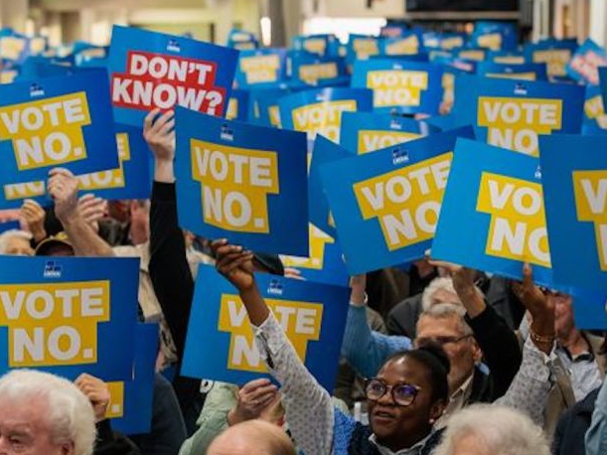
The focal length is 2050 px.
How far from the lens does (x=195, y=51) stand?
364 inches

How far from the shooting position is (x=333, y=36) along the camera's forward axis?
1188 inches

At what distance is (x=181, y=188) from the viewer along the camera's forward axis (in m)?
7.23

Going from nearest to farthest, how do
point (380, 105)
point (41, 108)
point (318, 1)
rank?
point (41, 108), point (380, 105), point (318, 1)

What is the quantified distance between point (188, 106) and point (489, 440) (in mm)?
4728

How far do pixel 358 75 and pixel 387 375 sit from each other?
8.98 meters

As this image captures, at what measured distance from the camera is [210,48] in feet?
30.1

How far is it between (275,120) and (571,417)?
7.49 m

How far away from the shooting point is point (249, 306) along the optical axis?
6.01 m

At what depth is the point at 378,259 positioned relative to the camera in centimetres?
743

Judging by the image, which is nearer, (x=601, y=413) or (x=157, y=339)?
(x=601, y=413)

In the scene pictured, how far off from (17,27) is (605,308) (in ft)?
120

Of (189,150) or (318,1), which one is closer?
(189,150)

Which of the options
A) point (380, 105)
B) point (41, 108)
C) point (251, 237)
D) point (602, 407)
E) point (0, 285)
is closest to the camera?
point (602, 407)

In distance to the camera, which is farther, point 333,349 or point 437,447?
point 333,349

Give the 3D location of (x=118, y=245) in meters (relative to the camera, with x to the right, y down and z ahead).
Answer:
(-0.91, 0.09, 10.06)

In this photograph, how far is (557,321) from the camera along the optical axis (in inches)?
281

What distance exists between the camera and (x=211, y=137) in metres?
7.27

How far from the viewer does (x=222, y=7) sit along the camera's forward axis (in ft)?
157

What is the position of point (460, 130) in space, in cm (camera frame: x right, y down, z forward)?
(62, -38, 810)

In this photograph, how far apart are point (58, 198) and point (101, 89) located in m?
1.16

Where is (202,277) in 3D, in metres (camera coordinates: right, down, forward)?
(-0.33, 0.17, 6.75)

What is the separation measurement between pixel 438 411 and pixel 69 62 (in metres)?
17.6
